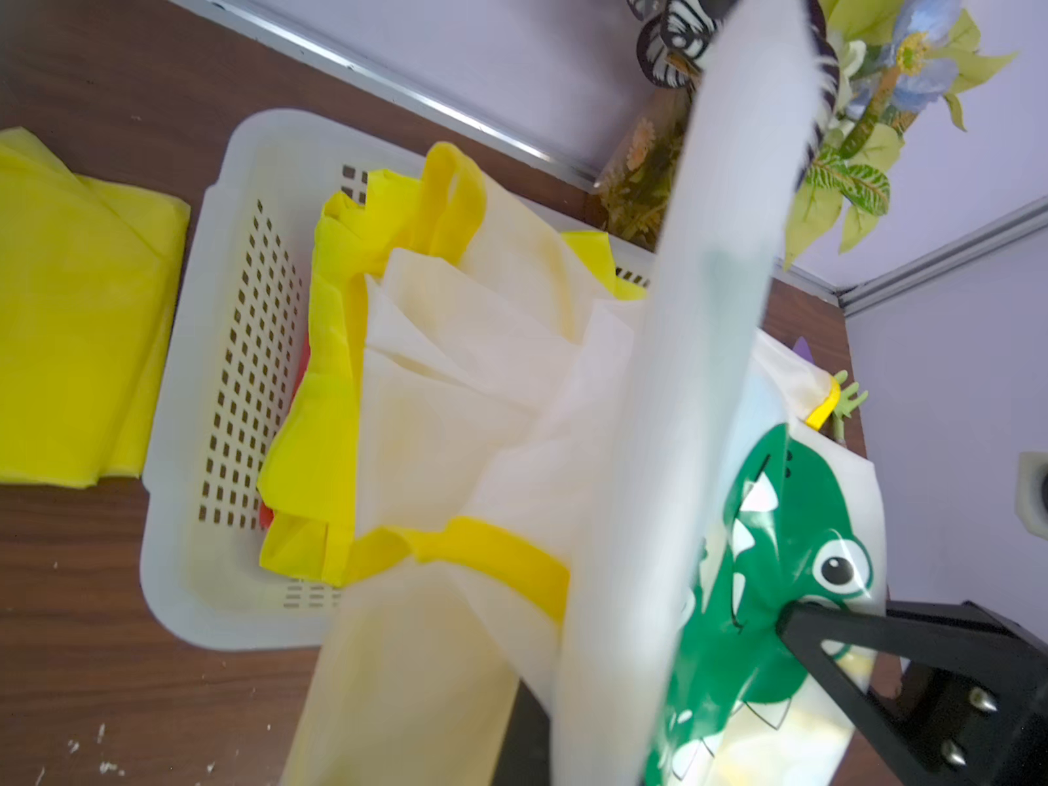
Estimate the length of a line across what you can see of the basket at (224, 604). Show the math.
Physical span ≈ 26.2 cm
Edge pixels: (219, 649), (321, 118)
Apparent span = √((321 - 219)² + (649 - 118)²) = 541 px
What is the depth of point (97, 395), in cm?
25.3
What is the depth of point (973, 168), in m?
0.518
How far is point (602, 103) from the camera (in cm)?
43.5
